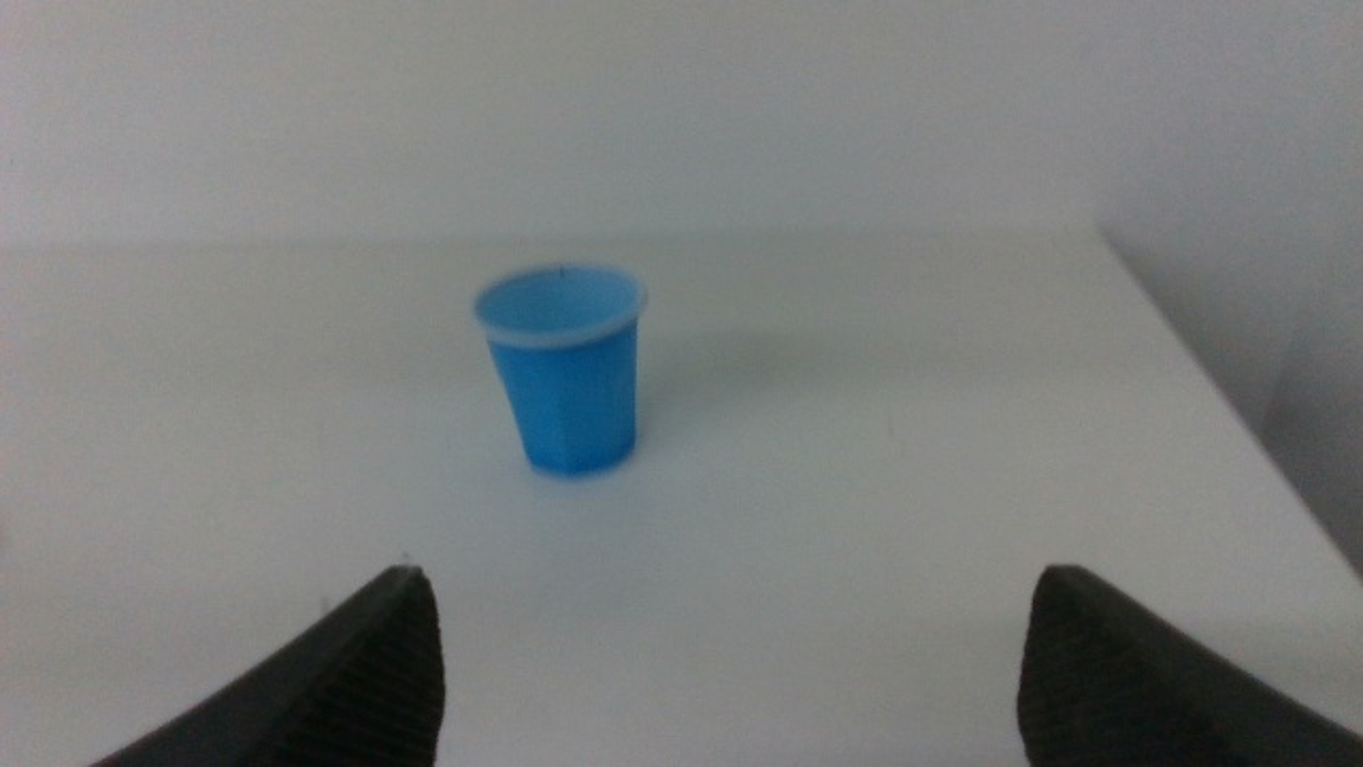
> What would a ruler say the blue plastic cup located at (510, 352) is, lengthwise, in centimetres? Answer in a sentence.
It's 9.0 centimeters long.
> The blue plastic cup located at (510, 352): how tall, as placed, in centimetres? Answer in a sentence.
I'd say 7.4 centimeters.
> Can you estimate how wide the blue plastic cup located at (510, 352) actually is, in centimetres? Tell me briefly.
5.6 centimeters wide.
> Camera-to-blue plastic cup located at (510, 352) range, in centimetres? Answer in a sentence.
I'd say 37.5 centimeters.
